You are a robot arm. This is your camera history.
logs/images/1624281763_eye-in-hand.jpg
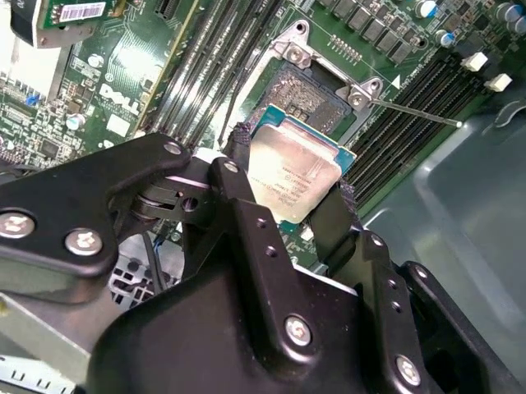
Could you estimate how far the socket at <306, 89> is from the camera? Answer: 19.7 cm
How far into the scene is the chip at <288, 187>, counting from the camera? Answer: 14.9 cm
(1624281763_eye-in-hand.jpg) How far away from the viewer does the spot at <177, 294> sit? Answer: 6.5 cm
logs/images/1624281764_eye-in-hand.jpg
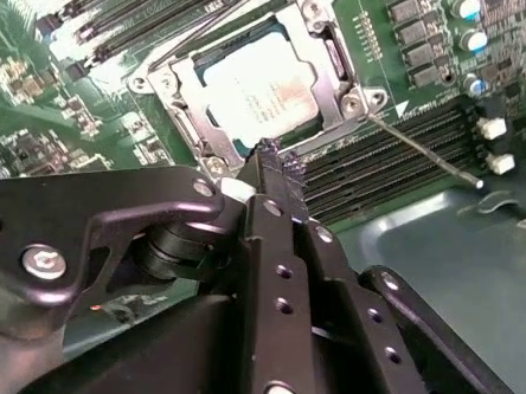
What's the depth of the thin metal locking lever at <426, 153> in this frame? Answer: 23.2 cm
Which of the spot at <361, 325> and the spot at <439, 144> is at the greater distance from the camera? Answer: the spot at <439, 144>
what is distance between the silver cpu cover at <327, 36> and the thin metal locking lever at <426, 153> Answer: 7.5 cm
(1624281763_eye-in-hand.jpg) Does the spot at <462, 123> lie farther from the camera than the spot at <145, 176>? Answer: yep
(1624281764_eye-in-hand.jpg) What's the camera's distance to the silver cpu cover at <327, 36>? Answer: 20.4 cm
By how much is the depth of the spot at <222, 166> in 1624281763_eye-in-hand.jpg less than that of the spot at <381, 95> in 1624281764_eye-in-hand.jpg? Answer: 11.3 cm
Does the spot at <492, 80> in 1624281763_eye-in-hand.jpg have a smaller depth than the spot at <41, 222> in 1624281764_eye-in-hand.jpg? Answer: nope
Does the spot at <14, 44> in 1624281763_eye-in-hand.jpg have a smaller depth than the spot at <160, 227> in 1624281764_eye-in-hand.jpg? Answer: nope
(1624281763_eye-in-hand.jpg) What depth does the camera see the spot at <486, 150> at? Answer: 18.7 cm
